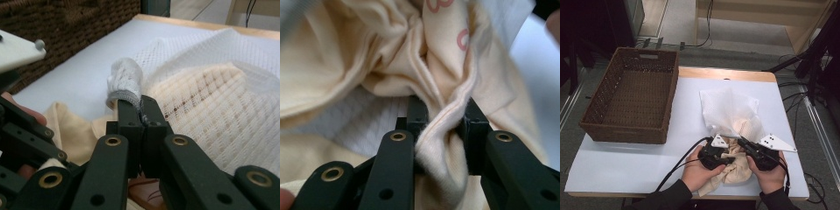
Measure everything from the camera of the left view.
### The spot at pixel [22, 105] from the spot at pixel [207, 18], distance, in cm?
roughly 201 cm

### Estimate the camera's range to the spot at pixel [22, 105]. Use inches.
Maybe 11 in.

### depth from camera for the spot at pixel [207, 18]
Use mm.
Roughly 1893 mm.

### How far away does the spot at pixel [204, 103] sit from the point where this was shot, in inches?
That's 6 in.

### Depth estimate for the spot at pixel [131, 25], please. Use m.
It's about 0.45 m away.

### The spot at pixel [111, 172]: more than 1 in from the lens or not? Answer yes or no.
yes

